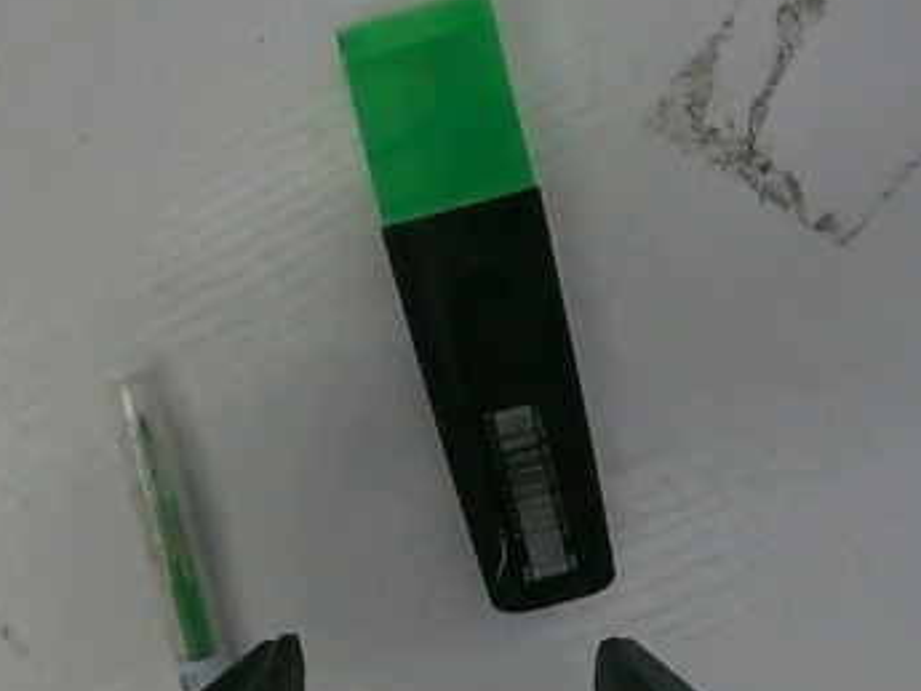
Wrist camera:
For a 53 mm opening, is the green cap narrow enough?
Yes
